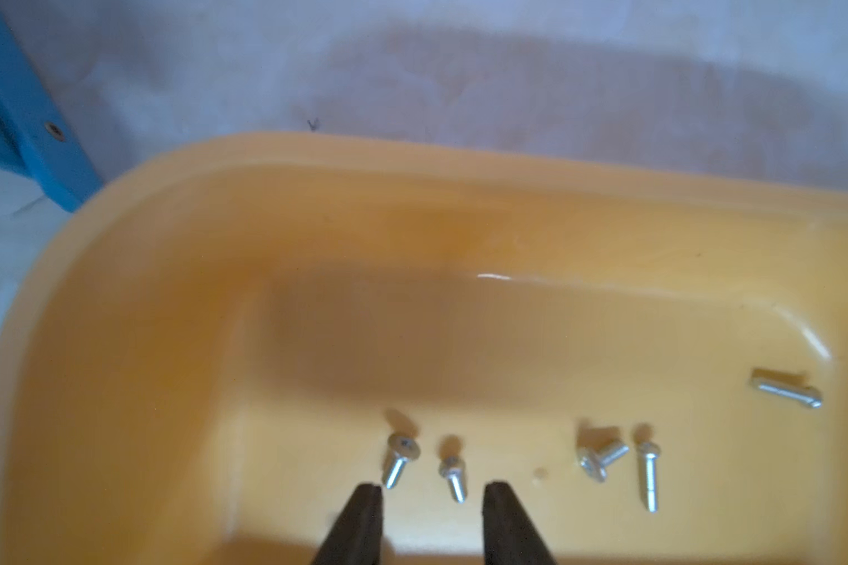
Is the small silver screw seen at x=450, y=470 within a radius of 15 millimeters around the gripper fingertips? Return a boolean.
false
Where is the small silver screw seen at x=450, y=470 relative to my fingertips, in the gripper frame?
7 millimeters to the right, then 20 millimeters down, then 27 millimeters forward
